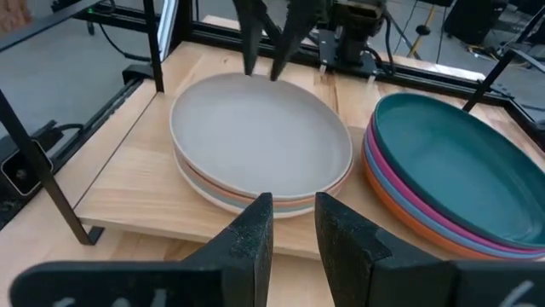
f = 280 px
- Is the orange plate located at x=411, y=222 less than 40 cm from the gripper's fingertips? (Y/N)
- Y
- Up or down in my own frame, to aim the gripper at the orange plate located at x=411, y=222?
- down
